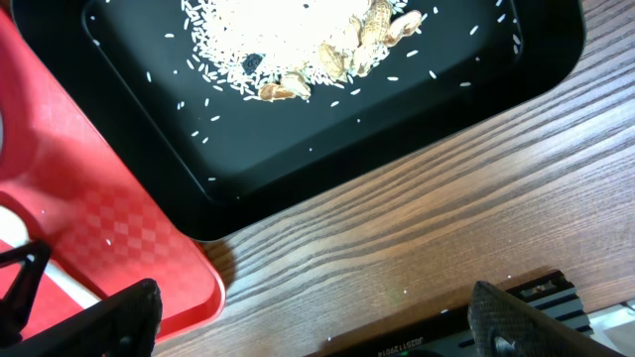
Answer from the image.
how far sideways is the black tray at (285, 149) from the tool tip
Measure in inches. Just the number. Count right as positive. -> -0.9
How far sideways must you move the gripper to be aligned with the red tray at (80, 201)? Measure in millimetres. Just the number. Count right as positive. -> -201
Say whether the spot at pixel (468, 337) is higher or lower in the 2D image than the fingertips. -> lower
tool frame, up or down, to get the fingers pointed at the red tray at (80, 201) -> down
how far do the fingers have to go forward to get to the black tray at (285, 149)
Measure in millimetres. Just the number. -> 154
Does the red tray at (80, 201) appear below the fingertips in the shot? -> no
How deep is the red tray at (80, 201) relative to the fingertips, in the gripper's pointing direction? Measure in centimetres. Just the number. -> 16.6
